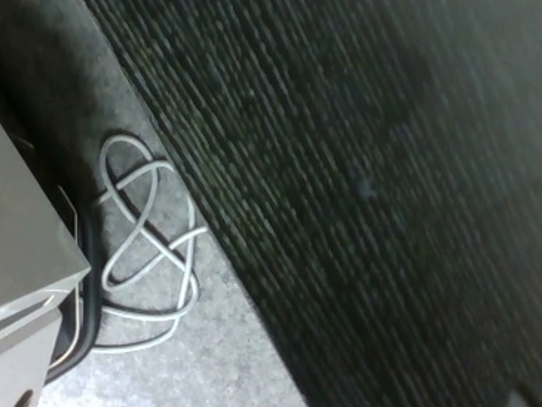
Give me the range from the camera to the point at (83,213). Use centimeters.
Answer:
About 134.0 centimeters.
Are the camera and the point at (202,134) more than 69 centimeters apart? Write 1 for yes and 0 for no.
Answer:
0
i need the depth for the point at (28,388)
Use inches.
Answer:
About 42.9 inches.
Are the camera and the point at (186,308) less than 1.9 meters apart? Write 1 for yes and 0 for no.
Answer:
1
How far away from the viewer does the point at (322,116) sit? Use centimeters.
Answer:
About 38.5 centimeters.
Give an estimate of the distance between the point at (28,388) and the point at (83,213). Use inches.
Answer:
About 13.0 inches.
